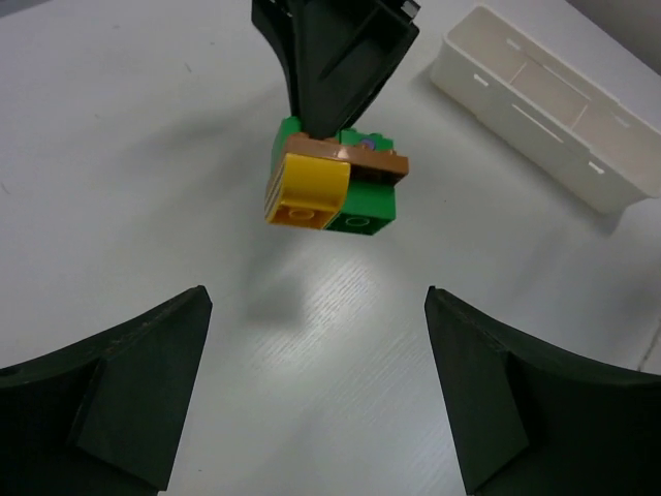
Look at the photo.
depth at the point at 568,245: 43.6 cm
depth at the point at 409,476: 31.4 cm
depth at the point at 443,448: 32.7 cm
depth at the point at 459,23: 45.4 cm
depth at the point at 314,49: 21.2 cm
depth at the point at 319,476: 30.2 cm
